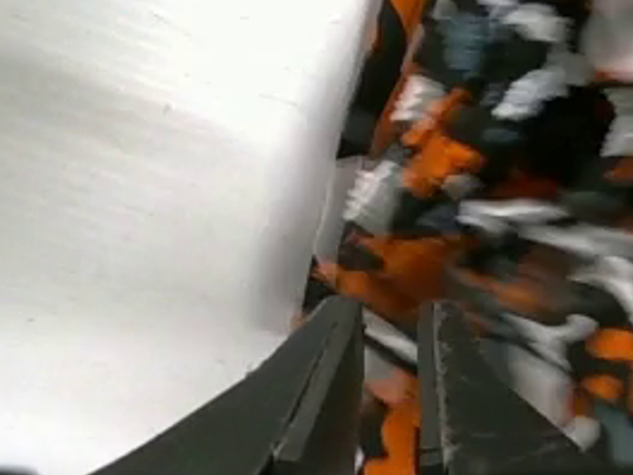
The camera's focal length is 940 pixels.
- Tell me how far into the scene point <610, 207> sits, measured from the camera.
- 0.269 m
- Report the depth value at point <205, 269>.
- 0.293 m
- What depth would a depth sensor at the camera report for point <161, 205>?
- 0.276 m
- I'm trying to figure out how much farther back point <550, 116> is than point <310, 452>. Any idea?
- 0.157 m
